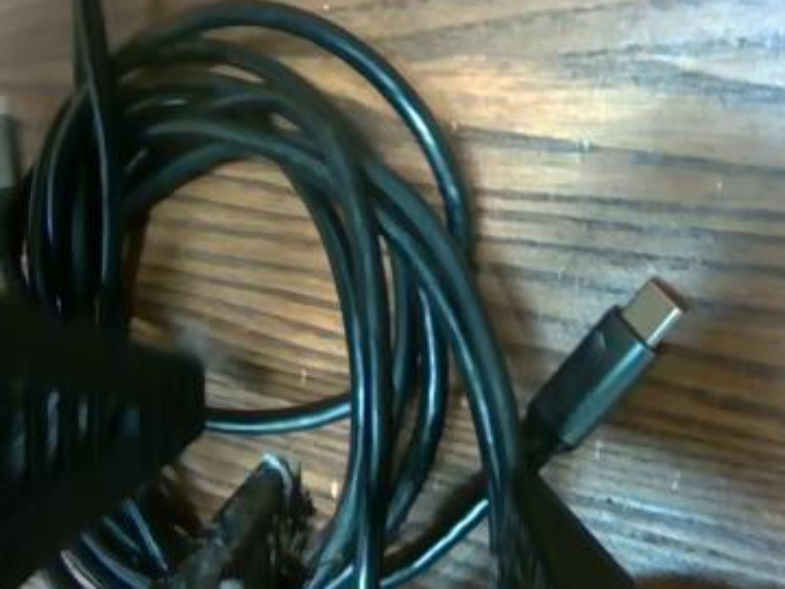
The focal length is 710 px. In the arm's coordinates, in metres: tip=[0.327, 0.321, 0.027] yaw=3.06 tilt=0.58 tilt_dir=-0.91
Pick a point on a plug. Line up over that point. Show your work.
Plug: pixel (618, 365)
Where the gripper would land: (464, 456)
Offset right in the picture ≈ 0.023 m
Offset up in the picture ≈ 0.015 m
Picture right, in the arm's axes = (cos(yaw), sin(yaw)) = (cos(3.06), sin(3.06)) = (-0.997, 0.082)
Picture up, in the arm's axes = (-sin(yaw), cos(yaw)) = (-0.082, -0.997)
Move = offset right · picture right + offset up · picture up = 0.023 · (-0.997, 0.082) + 0.015 · (-0.082, -0.997) = (-0.024, -0.013) m
Goal = tip + move = (0.327, 0.321) + (-0.024, -0.013) = (0.303, 0.308) m
Length of the move = √((-0.024)² + (-0.013)²) = 0.027 m
Lined up before the move (within 0.02 m)? 0.027 ≥ 0.02, so no
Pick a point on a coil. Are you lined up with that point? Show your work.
Coil: pixel (376, 225)
Where the gripper would land: (464, 456)
Offset right in the picture ≈ -0.016 m
Offset up in the picture ≈ 0.037 m
Picture right, in the arm's axes = (cos(yaw), sin(yaw)) = (cos(3.06), sin(3.06)) = (-0.997, 0.082)
Picture up, in the arm's axes = (-sin(yaw), cos(yaw)) = (-0.082, -0.997)
Move = offset right · picture right + offset up · picture up = -0.016 · (-0.997, 0.082) + 0.037 · (-0.082, -0.997) = (0.013, -0.038) m
Goal = tip + move = (0.327, 0.321) + (0.013, -0.038) = (0.340, 0.283) m
Length of the move = √(0.013² + (-0.038)²) = 0.040 m
Lined up (within 0.02 m)? 0.040 ≥ 0.02, so no
